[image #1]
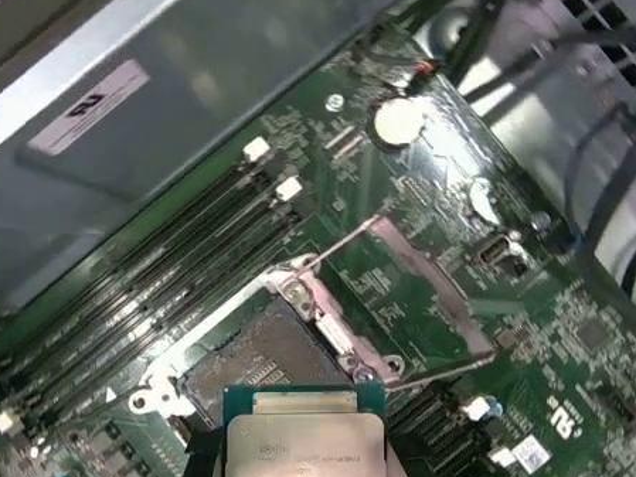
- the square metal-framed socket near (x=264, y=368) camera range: 0.236 m
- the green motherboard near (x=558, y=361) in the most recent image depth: 0.248 m
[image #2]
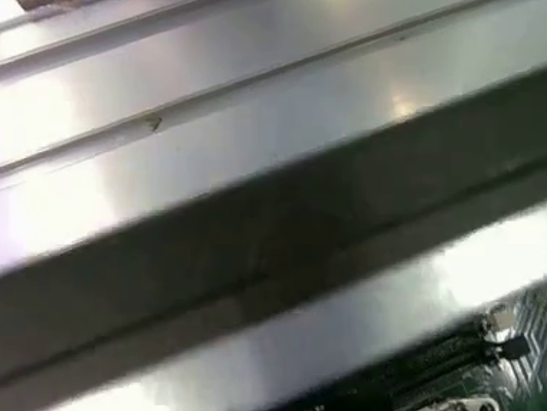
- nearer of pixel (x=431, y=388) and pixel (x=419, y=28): Pixel (x=431, y=388)
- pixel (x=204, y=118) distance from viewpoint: 0.228 m
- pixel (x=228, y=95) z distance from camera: 0.231 m
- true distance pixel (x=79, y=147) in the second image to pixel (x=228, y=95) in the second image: 0.061 m
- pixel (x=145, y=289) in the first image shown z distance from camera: 0.236 m
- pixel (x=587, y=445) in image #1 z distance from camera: 0.247 m
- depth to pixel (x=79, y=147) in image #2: 0.228 m
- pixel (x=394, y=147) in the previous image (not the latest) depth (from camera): 0.243 m
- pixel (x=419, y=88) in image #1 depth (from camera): 0.245 m
